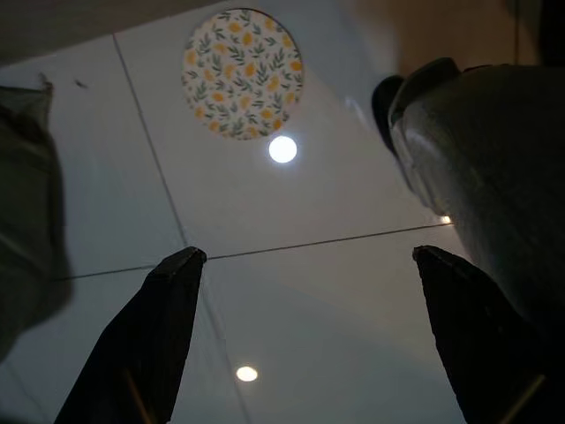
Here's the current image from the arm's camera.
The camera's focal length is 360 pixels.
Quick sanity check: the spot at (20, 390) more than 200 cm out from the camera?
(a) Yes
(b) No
b

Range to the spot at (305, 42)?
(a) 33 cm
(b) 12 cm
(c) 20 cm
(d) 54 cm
d

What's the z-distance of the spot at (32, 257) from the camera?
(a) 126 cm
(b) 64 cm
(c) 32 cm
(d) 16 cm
b

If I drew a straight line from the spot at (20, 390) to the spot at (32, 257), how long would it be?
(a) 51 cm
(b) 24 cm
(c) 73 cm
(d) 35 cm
a

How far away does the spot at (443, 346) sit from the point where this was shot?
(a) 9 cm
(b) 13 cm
a

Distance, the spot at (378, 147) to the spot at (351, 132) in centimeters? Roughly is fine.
5 cm.

